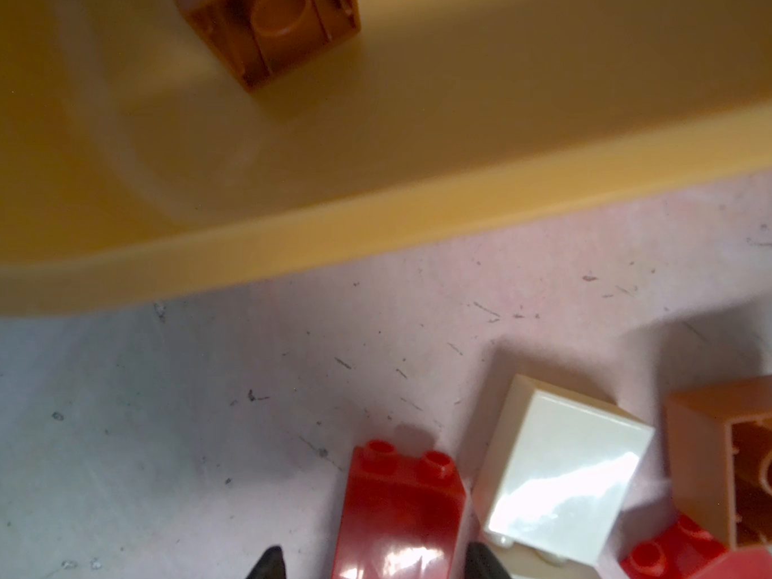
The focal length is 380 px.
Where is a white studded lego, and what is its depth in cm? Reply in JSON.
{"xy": [567, 444], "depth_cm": 9.6}
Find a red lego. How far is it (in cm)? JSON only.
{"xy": [405, 498], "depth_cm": 10.0}
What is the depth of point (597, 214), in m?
0.098
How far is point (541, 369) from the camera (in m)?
0.106
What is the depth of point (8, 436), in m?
0.116
